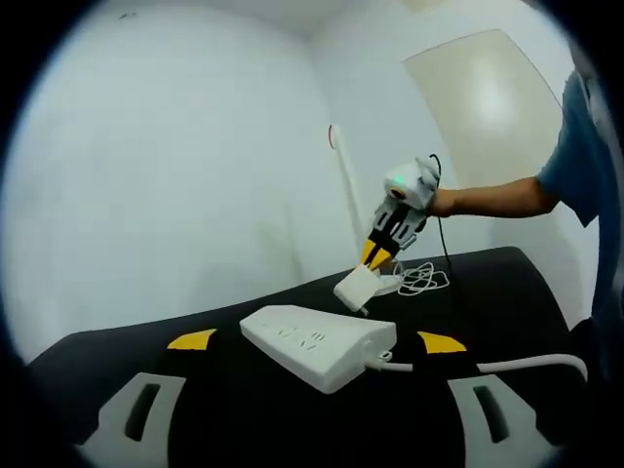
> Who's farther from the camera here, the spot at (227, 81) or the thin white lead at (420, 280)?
Between the spot at (227, 81) and the thin white lead at (420, 280), the object deeper in the scene is the spot at (227, 81).
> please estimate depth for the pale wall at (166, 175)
From the look of it, the pale wall at (166, 175) is 0.463 m from the camera.
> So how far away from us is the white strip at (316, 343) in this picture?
The photo places the white strip at (316, 343) at a depth of 0.170 m.
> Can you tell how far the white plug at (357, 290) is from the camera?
Seen from the camera, the white plug at (357, 290) lies at a depth of 0.302 m.
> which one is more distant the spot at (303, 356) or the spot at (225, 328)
Of the two, the spot at (303, 356) and the spot at (225, 328), the farther is the spot at (225, 328).
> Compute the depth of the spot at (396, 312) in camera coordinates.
In camera coordinates, the spot at (396, 312) has a depth of 0.285 m.
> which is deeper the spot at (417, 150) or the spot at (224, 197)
Comparing the spot at (224, 197) and the spot at (417, 150), the more distant object is the spot at (417, 150).
